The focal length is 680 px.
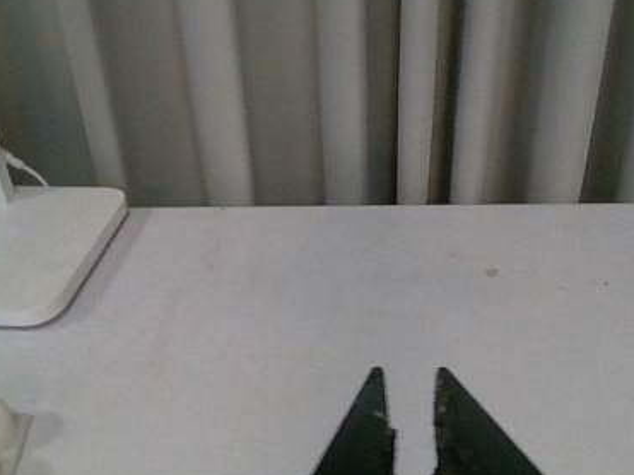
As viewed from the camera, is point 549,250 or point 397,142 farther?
point 397,142

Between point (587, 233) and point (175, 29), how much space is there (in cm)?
35.9

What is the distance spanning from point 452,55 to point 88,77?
291 millimetres

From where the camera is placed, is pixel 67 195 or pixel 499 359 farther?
pixel 67 195

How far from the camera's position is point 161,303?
0.461 meters

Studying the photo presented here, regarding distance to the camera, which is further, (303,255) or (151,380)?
(303,255)

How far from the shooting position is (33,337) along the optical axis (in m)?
0.437

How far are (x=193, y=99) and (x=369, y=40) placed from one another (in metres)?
0.152

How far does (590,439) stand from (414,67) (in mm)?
300

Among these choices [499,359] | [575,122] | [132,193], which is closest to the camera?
[499,359]

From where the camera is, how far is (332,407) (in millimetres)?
377

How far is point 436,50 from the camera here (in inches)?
20.54

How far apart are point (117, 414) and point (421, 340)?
7.17 inches

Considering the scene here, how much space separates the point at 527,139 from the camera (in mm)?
566

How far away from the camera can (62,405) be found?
1.264 feet

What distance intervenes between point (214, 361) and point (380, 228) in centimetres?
18.4

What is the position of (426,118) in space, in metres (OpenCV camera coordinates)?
(0.088, -0.095, 0.543)

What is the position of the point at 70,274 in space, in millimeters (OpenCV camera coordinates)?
(-166, 25, 464)

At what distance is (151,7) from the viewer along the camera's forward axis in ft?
1.755

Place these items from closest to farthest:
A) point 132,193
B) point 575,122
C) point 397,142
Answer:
point 575,122, point 397,142, point 132,193

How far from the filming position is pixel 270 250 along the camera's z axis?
51.1 cm

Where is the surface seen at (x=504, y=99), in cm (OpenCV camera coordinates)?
(15.2, -11.1, 54.3)

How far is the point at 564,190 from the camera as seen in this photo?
1.846 ft
